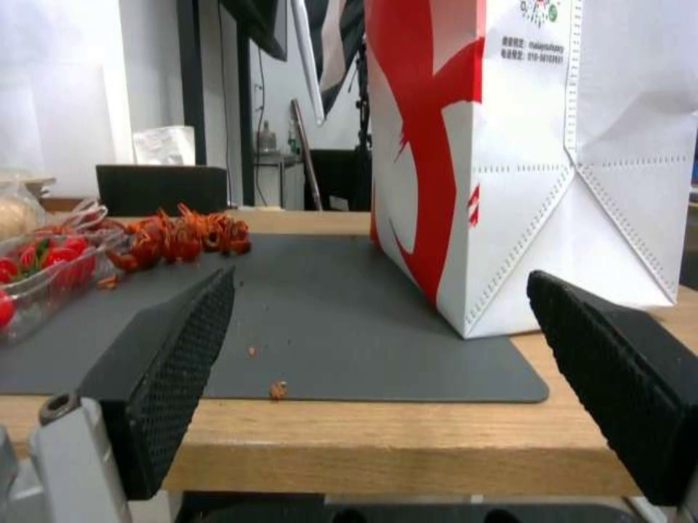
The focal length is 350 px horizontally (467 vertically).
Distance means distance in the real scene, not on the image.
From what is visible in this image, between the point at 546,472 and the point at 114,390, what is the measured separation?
0.603ft

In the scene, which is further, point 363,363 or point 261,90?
point 261,90

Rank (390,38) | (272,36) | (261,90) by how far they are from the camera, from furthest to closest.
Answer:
(261,90) → (272,36) → (390,38)

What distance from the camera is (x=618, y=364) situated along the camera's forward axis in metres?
0.081

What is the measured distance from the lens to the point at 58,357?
0.769ft

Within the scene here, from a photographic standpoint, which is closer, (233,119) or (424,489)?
(424,489)

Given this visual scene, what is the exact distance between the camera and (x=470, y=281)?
0.845 ft

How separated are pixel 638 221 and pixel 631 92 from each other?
0.076m

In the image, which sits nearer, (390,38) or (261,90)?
(390,38)

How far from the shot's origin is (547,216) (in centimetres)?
26.1

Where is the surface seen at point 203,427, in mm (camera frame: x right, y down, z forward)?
(-77, 65, 182)

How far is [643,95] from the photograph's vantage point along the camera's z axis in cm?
26.1

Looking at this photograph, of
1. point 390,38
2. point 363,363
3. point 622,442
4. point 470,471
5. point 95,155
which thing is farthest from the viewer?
point 95,155

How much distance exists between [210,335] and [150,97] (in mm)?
911

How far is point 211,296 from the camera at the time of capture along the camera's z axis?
10.4cm

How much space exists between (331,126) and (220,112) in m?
1.686

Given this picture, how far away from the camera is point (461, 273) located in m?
0.264

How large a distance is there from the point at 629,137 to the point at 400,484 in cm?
25.9

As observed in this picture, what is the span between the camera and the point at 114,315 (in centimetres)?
29.5

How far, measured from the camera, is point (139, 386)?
73mm

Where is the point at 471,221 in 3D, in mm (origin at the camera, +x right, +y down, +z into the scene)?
(85, -22, 250)

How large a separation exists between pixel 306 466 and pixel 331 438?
16mm

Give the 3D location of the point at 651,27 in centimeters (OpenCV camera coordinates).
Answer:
(21.7, -12.7, 25.3)
